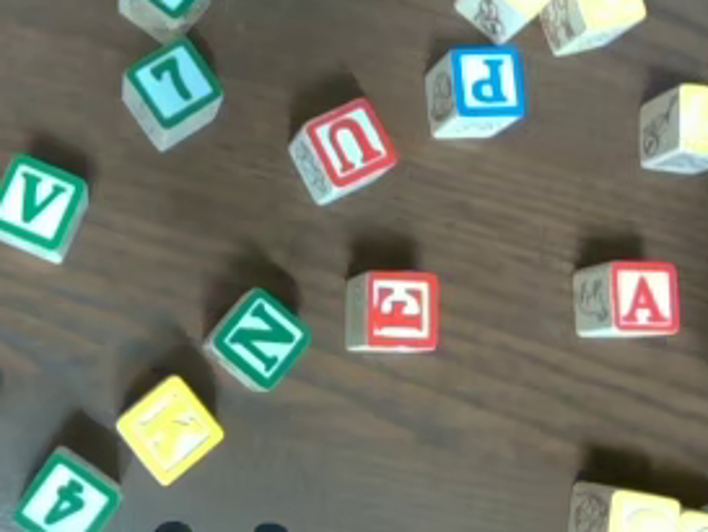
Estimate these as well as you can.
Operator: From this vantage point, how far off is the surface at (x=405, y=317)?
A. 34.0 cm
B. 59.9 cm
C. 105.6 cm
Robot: A
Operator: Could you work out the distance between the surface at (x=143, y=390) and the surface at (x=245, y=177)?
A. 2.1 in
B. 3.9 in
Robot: B
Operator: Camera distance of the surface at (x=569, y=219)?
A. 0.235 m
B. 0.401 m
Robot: B
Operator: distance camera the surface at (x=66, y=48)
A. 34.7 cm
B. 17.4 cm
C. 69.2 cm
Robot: A
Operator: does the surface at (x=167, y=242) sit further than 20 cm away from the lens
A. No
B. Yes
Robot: B
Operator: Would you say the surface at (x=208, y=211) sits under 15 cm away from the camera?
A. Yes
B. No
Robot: B
